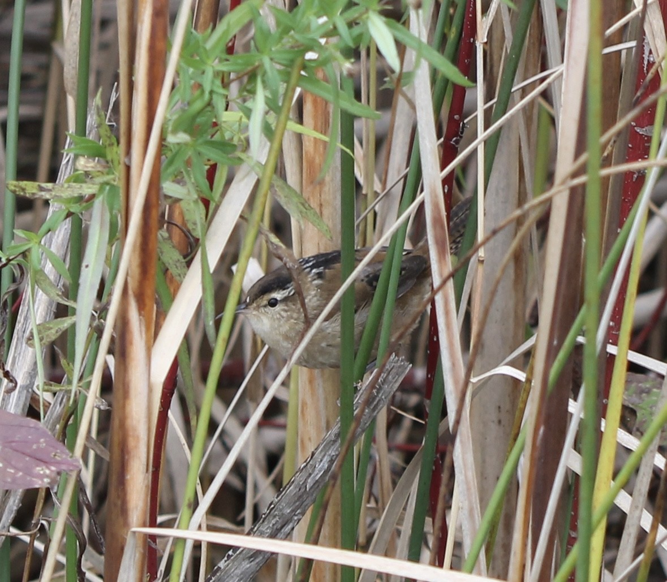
Prompt: What's the end-to-end length of the small green leaflet at (x=291, y=200)?
Response: 48mm

Prompt: Would the red plant stem at (x=632, y=191) go between two walls 20mm apart? Write 1 for yes and 0 for no.
Response: 1

Prompt: Estimate the small green leaflet at (x=291, y=200)'s real width, not how big it looks in the image.
Response: 8mm

Prompt: In terms of distance to the camera, which is greater: the vertical green stalk at (x=553, y=377) or the red plant stem at (x=632, y=191)?
Response: the red plant stem

Prompt: How long is it, the green leaf at (x=90, y=279)?
Response: 70mm

